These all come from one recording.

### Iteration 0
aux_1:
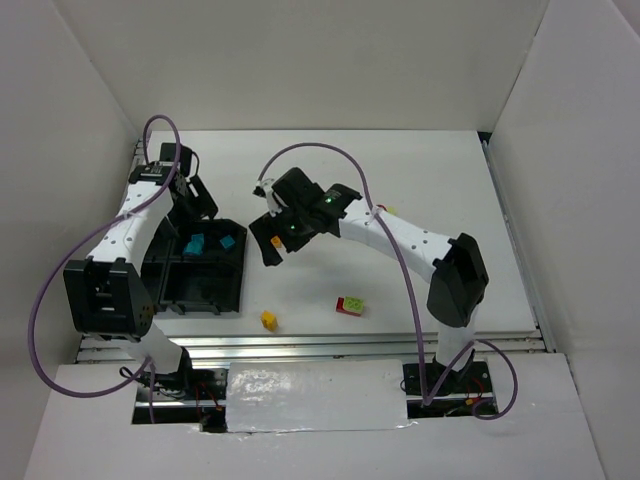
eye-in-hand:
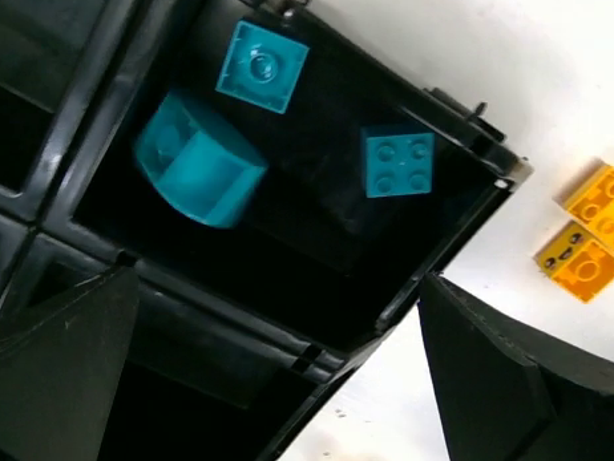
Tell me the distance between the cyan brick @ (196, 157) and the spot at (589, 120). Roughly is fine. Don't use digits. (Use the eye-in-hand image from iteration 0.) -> Two hundred four millimetres.

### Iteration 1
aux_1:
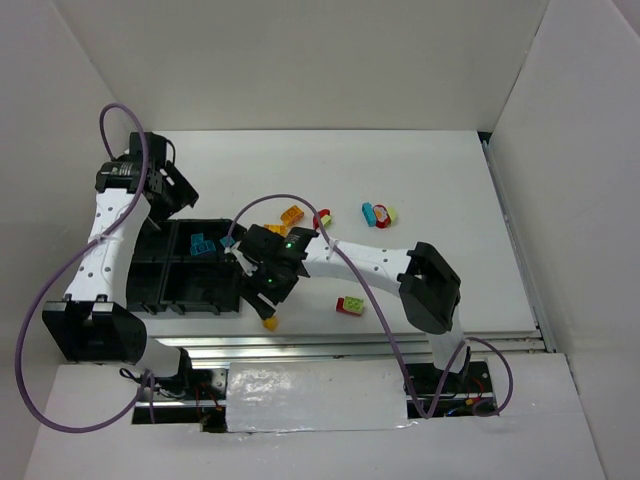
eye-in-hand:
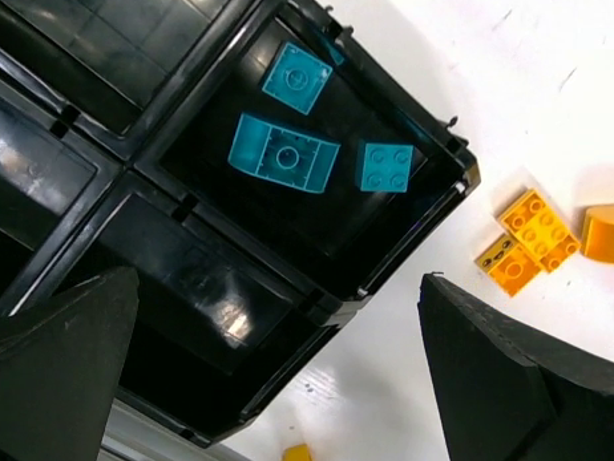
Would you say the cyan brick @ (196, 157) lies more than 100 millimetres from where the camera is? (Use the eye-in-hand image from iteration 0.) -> Yes.
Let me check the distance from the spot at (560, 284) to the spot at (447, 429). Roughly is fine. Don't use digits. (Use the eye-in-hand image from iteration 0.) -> Two hundred four millimetres.
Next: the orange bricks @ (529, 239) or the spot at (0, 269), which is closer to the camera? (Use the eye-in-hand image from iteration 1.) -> The spot at (0, 269).
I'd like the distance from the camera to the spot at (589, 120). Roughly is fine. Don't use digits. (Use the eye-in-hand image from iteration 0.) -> Two hundred seventy-three millimetres.
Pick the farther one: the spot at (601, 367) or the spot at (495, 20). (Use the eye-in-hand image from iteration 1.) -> The spot at (495, 20).
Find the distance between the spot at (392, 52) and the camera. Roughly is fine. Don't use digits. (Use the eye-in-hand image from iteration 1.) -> Three hundred thirty-six millimetres.
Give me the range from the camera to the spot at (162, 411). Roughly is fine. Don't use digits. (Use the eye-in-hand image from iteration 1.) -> Three hundred thirteen millimetres.
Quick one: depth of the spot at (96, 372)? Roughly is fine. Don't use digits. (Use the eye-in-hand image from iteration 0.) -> One hundred twenty millimetres.
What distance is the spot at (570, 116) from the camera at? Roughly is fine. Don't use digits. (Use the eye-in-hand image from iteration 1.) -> Three hundred sixty-nine millimetres.
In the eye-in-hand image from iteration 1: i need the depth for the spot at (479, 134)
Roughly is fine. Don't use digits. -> Three hundred sixty-four millimetres.
